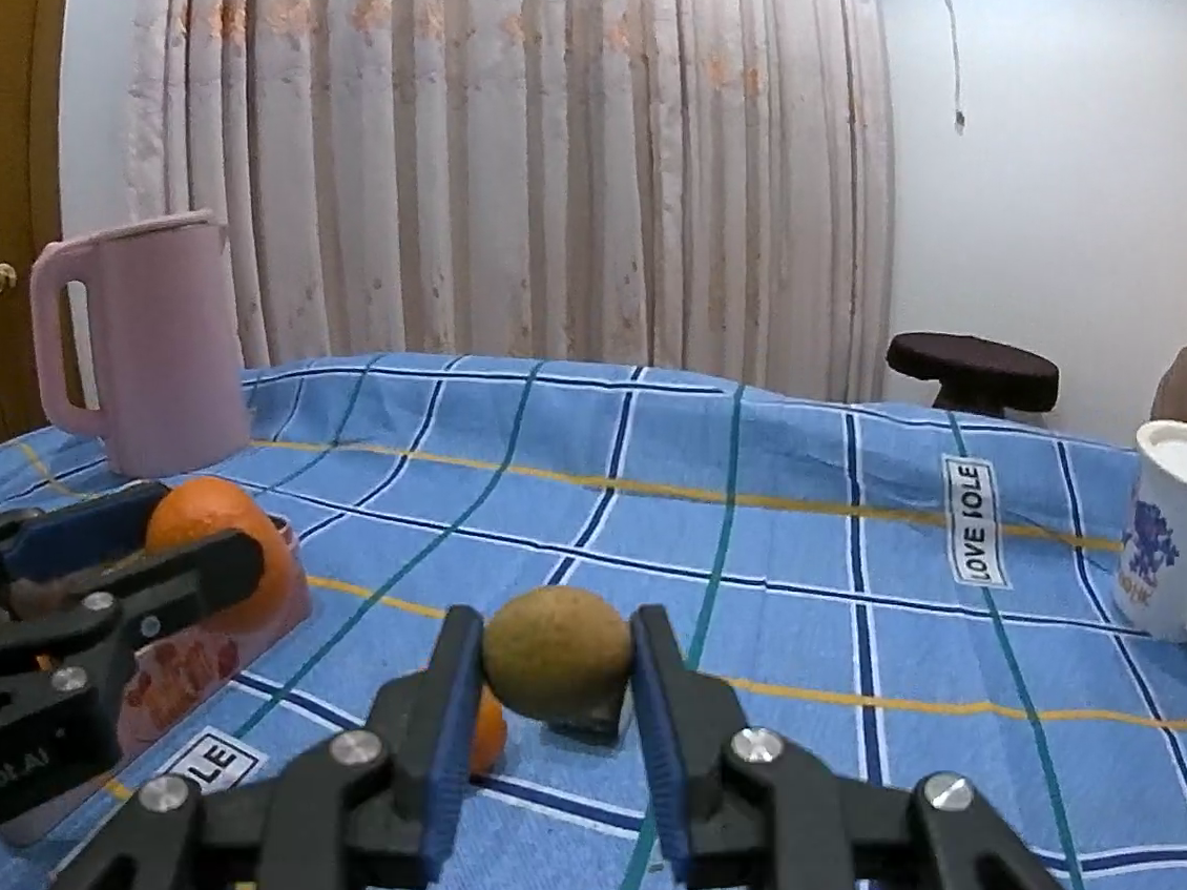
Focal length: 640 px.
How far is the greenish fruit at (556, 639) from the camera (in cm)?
11.4
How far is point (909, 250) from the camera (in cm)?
219.2
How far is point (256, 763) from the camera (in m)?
0.202
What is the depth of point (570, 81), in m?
1.293
